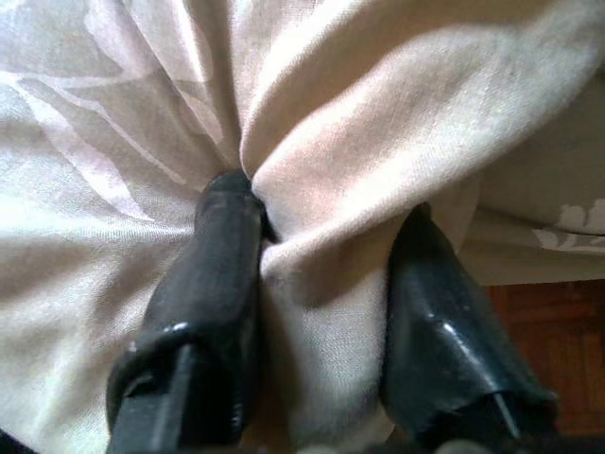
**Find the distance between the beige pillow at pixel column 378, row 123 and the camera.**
about 5.7 centimeters

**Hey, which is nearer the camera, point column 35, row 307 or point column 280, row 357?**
point column 280, row 357

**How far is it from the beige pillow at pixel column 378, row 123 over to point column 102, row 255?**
about 6.5 centimeters

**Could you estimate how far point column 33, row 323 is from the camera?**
about 8.4 centimeters

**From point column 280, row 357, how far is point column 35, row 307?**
about 6.0 centimeters

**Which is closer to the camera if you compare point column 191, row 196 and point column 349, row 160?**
point column 349, row 160

